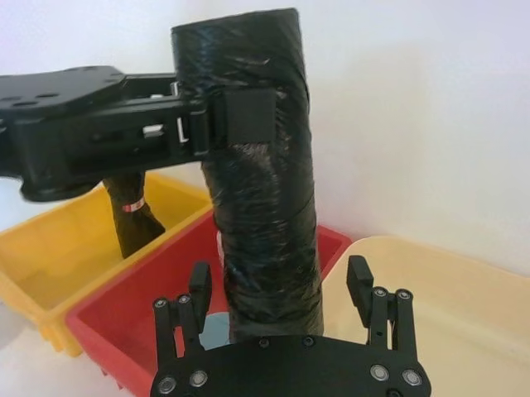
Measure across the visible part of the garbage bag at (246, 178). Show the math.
Actual span ≈ 4.8 cm
Edges: (207, 183), (312, 170)
Apparent span = √((312 - 207)² + (183 - 170)²) = 106 px
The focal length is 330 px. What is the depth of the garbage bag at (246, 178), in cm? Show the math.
Depth = focal length × actual span / apparent span = 330 × 4.8 / 106 = 14.9 cm
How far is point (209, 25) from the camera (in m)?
0.101
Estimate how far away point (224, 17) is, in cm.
10.1
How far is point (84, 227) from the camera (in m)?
0.458
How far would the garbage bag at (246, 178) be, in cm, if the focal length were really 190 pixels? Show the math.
Depth = focal length × actual span / apparent span = 190 × 4.8 / 106 = 8.6 cm
